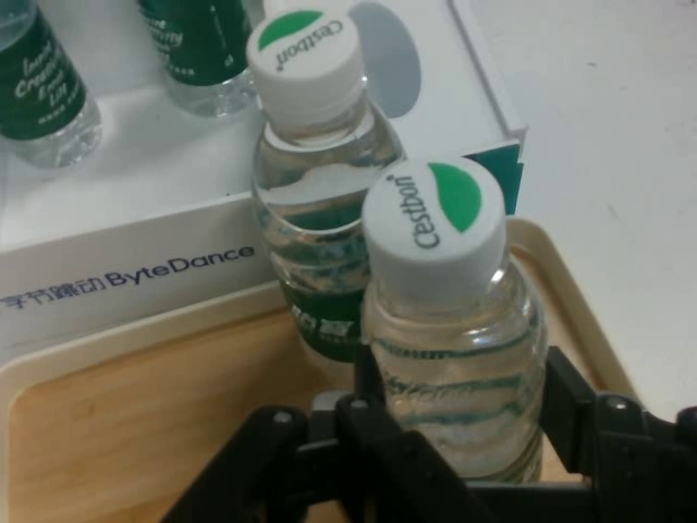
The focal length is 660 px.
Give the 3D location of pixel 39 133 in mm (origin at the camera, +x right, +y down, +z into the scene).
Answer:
(-183, -75, 393)

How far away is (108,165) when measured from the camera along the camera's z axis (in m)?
0.420

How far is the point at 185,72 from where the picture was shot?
40.3 cm

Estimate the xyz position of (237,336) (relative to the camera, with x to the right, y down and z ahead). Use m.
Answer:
(-0.059, 0.040, 0.349)

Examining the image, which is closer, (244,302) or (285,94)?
(285,94)

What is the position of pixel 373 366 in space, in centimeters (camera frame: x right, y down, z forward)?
(0.6, 2.6, 16.1)

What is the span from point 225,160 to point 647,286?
9.98 inches

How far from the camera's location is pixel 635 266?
1.172ft

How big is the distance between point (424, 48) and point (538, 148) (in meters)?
0.095

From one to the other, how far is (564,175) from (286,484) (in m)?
0.317

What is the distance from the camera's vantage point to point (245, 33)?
0.396 meters

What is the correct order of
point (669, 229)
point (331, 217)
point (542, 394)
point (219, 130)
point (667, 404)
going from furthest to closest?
1. point (219, 130)
2. point (669, 229)
3. point (667, 404)
4. point (331, 217)
5. point (542, 394)

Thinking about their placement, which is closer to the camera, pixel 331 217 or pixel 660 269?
pixel 331 217

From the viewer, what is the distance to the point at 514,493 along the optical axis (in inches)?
4.35

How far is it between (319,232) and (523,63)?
289 millimetres

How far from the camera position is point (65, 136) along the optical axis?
1.332ft

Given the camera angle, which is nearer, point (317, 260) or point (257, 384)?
point (317, 260)

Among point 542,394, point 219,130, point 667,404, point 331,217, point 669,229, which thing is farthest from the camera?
point 219,130

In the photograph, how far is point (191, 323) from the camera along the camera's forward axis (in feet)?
1.154

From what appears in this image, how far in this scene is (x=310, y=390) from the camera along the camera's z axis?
12.95 inches

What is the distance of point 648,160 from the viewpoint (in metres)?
0.393

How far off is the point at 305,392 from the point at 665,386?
175 millimetres

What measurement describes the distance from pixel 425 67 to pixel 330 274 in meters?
0.182
